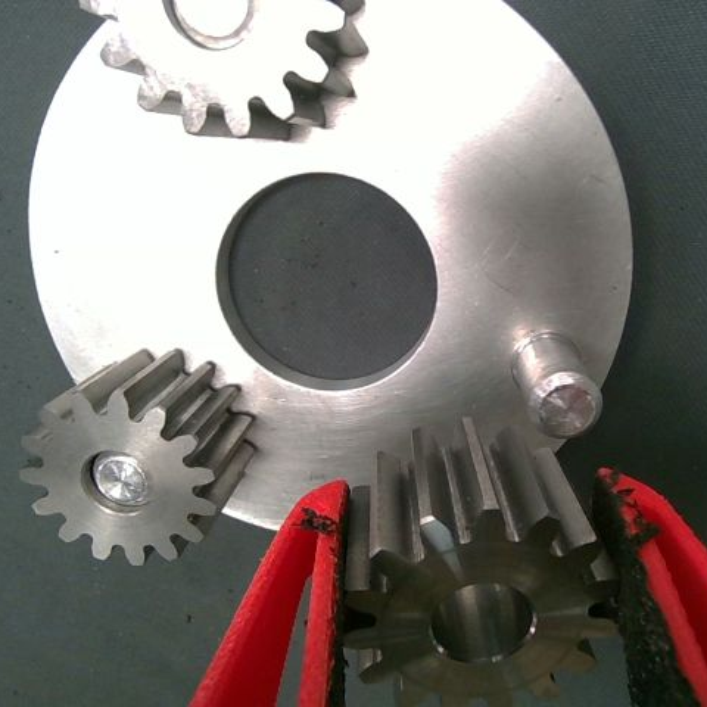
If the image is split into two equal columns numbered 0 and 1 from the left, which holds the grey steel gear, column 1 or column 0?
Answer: column 0
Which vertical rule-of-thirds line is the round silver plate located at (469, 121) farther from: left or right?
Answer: left
